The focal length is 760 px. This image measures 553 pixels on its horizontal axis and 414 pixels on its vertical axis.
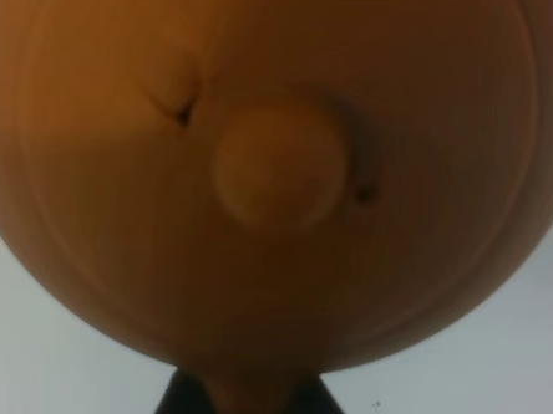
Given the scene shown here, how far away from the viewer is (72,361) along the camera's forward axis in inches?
14.23

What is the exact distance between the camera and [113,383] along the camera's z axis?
14.32 inches

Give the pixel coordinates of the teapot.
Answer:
[267,131]

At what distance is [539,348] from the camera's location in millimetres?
334

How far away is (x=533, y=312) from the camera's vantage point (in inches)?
13.01

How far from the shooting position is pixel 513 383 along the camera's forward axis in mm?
338

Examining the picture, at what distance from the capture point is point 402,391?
341mm
